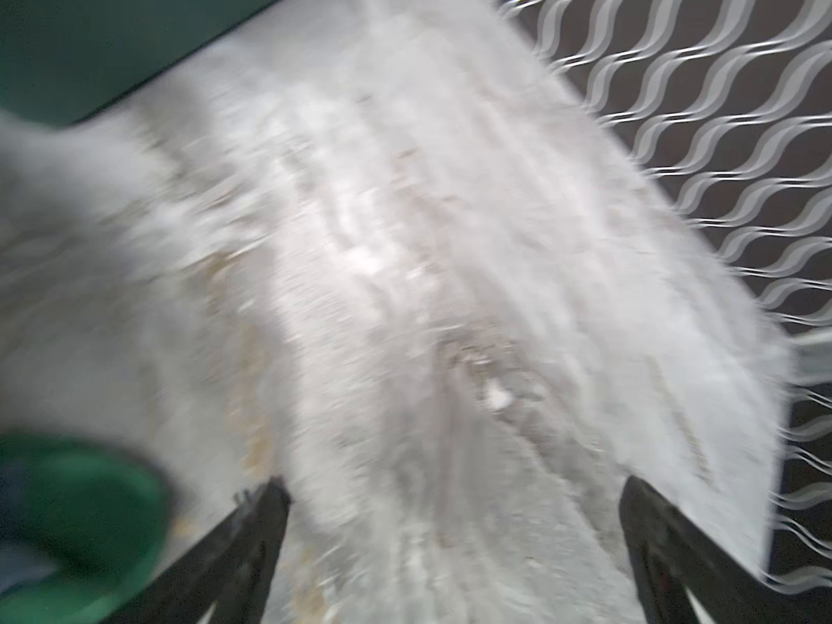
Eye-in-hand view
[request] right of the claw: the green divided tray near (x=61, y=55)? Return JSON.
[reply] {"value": false}
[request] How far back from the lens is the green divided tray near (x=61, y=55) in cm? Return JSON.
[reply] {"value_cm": 16.6}
